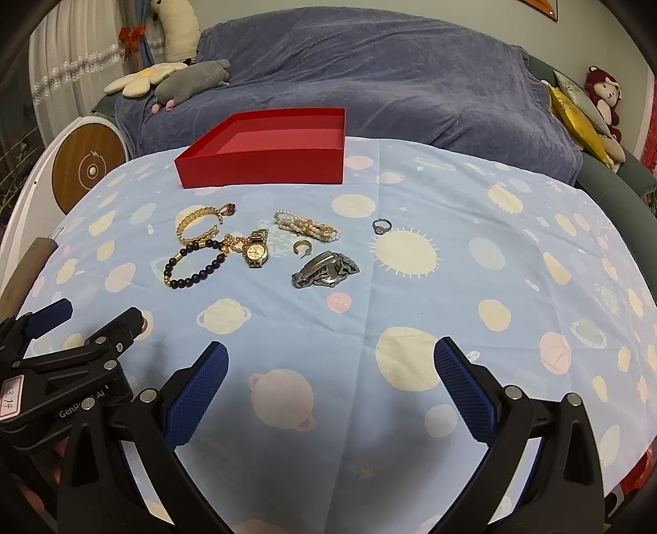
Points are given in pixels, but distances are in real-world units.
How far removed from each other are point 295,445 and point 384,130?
89.8 cm

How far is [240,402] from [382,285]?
0.469 ft

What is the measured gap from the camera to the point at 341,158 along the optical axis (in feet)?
0.937

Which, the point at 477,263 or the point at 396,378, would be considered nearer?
the point at 396,378

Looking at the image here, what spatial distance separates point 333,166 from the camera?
0.966 ft

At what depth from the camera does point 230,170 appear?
0.989 ft

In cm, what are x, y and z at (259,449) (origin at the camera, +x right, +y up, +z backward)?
(-4.3, -11.3, -12.2)

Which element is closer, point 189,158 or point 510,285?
point 510,285

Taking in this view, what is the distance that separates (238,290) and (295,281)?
0.165ft

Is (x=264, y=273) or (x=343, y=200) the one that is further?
(x=343, y=200)

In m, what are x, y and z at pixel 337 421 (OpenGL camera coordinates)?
(0.005, -0.097, -0.137)

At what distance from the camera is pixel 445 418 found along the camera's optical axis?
133mm

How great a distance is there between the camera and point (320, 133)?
17.63 inches

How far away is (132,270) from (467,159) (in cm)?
55.0

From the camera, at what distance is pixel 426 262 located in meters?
0.225

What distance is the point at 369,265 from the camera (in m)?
0.224

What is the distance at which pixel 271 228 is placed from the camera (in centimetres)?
25.8

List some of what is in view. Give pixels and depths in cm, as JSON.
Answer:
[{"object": "planet-print cloth", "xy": [451, 287], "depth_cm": 20.6}]
